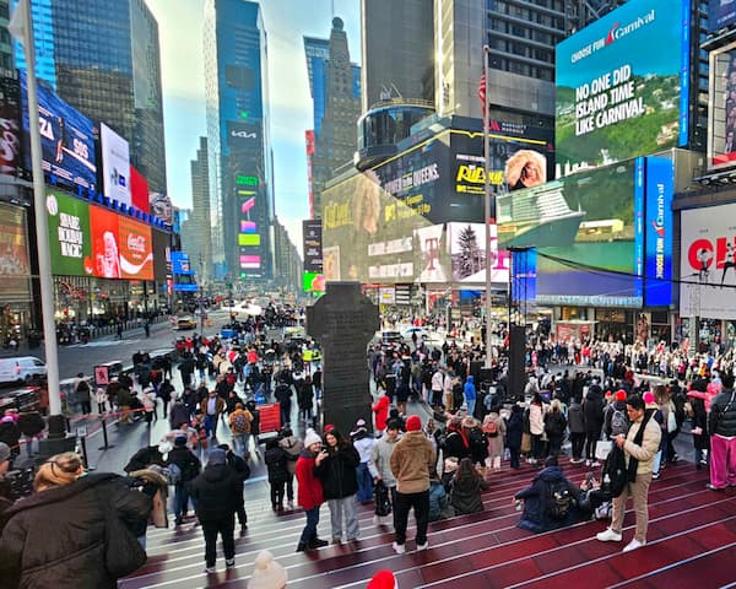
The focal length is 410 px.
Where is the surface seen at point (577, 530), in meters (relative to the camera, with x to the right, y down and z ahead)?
(2.45, 2.77, 4.85)

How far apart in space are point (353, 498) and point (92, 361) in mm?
24548

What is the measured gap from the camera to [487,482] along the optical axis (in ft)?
22.0

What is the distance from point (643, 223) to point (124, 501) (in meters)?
30.6

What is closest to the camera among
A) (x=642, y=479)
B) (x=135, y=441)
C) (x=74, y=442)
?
(x=642, y=479)

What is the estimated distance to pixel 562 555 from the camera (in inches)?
169

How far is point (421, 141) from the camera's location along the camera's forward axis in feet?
173

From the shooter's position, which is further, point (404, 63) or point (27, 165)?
point (404, 63)

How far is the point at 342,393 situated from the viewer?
1029 cm

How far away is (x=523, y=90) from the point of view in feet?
178

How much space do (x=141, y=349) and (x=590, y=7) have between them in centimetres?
7004

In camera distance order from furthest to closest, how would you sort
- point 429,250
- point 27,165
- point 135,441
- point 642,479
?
point 429,250, point 27,165, point 135,441, point 642,479

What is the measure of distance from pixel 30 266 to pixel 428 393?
112ft

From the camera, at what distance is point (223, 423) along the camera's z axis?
40.8 feet

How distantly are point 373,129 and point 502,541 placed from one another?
66229 mm

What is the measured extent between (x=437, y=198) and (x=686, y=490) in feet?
152

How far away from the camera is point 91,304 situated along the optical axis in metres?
43.9

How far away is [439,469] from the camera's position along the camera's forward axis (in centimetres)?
791

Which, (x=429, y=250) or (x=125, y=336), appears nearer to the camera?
(x=125, y=336)

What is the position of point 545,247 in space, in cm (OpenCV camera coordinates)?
(1443, -384, 3362)

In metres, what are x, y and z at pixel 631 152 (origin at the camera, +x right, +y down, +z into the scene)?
(21.36, -11.50, 33.53)

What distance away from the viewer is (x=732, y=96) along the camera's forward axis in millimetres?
24062
